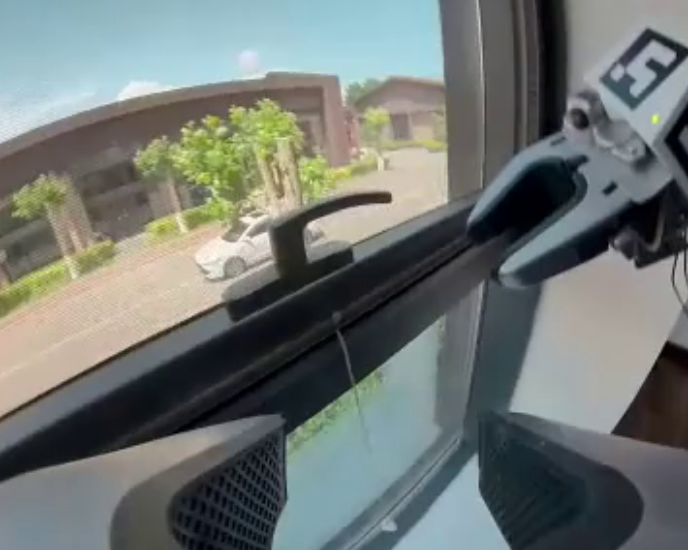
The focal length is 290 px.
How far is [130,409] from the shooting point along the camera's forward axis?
15.1 cm

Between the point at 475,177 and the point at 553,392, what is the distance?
49.5cm

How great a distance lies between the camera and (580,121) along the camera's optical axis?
14.7 centimetres

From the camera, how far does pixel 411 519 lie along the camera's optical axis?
0.695 m

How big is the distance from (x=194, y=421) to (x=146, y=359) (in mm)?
51

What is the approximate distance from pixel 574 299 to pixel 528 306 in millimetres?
98

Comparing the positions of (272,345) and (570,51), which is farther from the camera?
(570,51)

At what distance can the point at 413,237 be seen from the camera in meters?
0.273

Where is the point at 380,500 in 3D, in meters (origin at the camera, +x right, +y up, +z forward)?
(0.091, -0.645, 0.706)

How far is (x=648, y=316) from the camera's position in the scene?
325 mm

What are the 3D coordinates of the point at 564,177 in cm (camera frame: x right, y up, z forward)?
(15.8, 7.2, 17.1)

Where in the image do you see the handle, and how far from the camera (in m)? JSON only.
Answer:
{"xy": [287, 241], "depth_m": 0.219}

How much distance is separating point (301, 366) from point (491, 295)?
49.9 cm

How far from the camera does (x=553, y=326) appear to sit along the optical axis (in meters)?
0.480

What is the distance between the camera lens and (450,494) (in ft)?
2.397

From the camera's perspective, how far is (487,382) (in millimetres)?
670

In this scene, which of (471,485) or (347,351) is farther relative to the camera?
(471,485)

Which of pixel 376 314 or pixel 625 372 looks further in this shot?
pixel 625 372
